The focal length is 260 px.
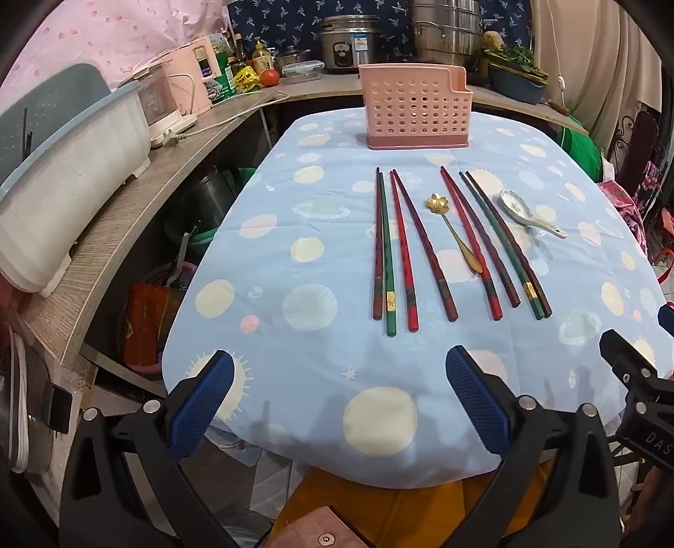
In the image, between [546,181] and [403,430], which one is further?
[546,181]

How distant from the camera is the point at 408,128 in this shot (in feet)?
1.205

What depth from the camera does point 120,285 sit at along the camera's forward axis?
0.502 meters

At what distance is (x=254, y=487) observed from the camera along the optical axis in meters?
0.603

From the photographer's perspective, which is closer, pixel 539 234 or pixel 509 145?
pixel 539 234

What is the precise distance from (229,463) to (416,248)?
0.832 m

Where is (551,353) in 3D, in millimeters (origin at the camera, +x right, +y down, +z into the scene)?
(188, 70, 162)

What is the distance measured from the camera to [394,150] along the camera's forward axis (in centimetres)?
39.3

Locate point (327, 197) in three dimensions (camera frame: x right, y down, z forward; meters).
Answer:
(-0.013, -0.098, 0.326)

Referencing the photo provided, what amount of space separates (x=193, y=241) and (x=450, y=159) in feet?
1.904

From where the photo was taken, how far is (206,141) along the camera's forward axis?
0.385m

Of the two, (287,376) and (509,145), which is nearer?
(287,376)

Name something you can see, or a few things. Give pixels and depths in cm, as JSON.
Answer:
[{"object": "thin gold metal spoon", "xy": [453, 230], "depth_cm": 26.6}, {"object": "white ceramic soup spoon", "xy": [522, 213], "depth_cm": 26.5}, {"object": "pink plastic caddy", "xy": [415, 108], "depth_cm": 33.9}, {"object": "soft pale-blue cloth", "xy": [329, 236], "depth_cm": 28.0}]

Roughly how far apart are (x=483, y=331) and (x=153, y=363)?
21.93 inches

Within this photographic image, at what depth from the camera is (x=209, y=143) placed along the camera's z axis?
38.2 cm

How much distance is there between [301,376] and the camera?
18.9 centimetres

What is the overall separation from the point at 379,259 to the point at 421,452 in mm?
175

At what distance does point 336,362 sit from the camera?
194mm
